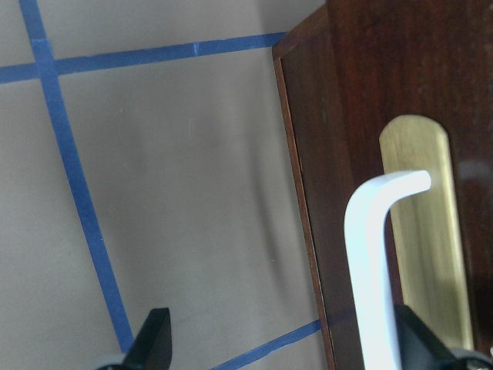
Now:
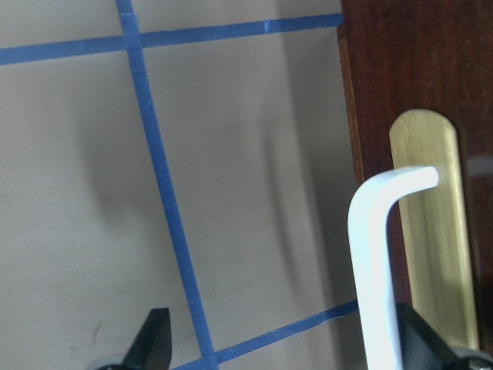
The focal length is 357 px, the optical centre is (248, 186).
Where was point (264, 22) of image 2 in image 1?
[193, 45]
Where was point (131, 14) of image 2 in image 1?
[44, 40]
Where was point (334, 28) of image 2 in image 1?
[269, 48]
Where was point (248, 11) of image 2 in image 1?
[175, 34]
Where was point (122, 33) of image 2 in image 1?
[34, 60]
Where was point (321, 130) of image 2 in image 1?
[260, 154]
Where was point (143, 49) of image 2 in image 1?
[59, 77]
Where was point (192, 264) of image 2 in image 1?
[123, 304]
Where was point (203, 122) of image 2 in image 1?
[130, 152]
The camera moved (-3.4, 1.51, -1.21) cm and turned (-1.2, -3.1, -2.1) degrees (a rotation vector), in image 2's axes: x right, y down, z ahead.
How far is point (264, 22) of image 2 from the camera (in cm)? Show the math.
Same point in image 1: (193, 45)
Lens distortion: small
Without the rotation = (193, 45) rotated by (1.2, 3.1, 2.1) degrees = (218, 36)
Disparity in x = 218 − 264 = -46 px
Pixels from centre = 218 − 248 = -30 px
Depth = (focal length × move right − pixels from centre × move ahead) ÷ disparity = (357 × (-3.4) − (-30) × (-1.21)) ÷ (-46) = (-1213.8 − 36.3) ÷ (-46) = -1250.1 ÷ (-46) = 27.2 cm
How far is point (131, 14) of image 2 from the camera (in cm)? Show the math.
Same point in image 1: (44, 40)
Lens distortion: small
Without the rotation = (44, 40) rotated by (1.2, 3.1, 2.1) degrees = (73, 29)
Disparity in x = 73 − 131 = -58 px
Pixels from centre = 73 − 248 = -175 px
Depth = (focal length × move right − pixels from centre × move ahead) ÷ disparity = (357 × (-3.4) − (-175) × (-1.21)) ÷ (-58) = (-1213.8 − 211.75) ÷ (-58) = -1425.55 ÷ (-58) = 24.6 cm
